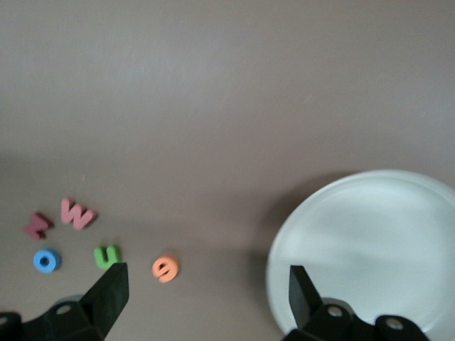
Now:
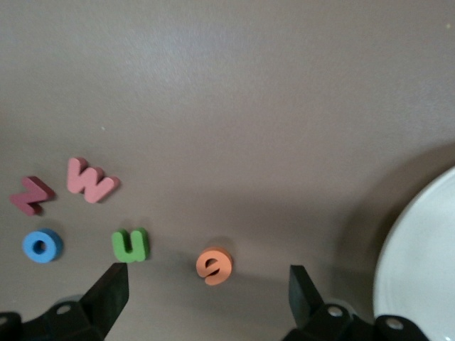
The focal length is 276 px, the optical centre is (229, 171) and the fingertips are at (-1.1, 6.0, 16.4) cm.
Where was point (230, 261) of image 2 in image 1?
[177, 264]
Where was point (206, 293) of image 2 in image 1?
[161, 287]
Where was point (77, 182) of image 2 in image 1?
[67, 215]
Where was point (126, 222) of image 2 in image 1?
[104, 241]
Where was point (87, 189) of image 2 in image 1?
[75, 219]
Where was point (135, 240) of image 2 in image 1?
[110, 253]
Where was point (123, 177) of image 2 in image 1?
[99, 209]
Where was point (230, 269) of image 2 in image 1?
[177, 270]
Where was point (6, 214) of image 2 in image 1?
[20, 239]
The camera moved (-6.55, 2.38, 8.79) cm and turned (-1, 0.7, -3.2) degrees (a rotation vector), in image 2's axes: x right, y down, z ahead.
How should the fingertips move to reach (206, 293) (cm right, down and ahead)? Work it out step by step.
Match in image 1: (161, 287)
Lens distortion: small
Corrected for the turn = (161, 287) rotated by (1, -0.7, 3.2) degrees = (152, 278)
Disparity in x = 152 - 206 = -54 px
Pixels from centre = 152 - 229 = -77 px
Depth = (focal length * move right - pixels from centre * move ahead) / disparity = (276 * (-6.55) - (-77) * 8.79) / (-54) = (-1807.8 - (-676.83)) / (-54) = -1130.97 / (-54) = 20.9 cm
Right of the camera = (x - centre x) * depth / focal length = (206 - 229) * 20.9 / 276 = -1.7 cm
Down from the camera = (y - centre y) * depth / focal length = (293 - 171) * 20.9 / 276 = 9.2 cm
From the fingertips = (right, down, depth) - fingertips = (-1.7, 9.2, 20.9) - (-1.1, 6.0, 16.4) = (-0.6, 3.2, 4.5) cm
Between the fingers? no
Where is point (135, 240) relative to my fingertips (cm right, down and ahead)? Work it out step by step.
Match in image 1: (110, 253)
Lens distortion: small
Corrected for the turn = (110, 253) rotated by (1, -0.7, 3.2) degrees = (102, 241)
Disparity in x = 102 - 135 = -33 px
Pixels from centre = 102 - 229 = -127 px
Depth = (focal length * move right - pixels from centre * move ahead) / disparity = (276 * (-6.55) - (-127) * 8.79) / (-33) = (-1807.8 - (-1116.33)) / (-33) = -691.47 / (-33) = 21.0 cm
Right of the camera = (x - centre x) * depth / focal length = (135 - 229) * 21.0 / 276 = -7.2 cm
Down from the camera = (y - centre y) * depth / focal length = (240 - 171) * 21.0 / 276 = 5.2 cm
From the fingertips = (right, down, depth) - fingertips = (-7.2, 5.2, 21.0) - (-1.1, 6.0, 16.4) = (-6.1, -0.8, 4.6) cm
Between the fingers? no
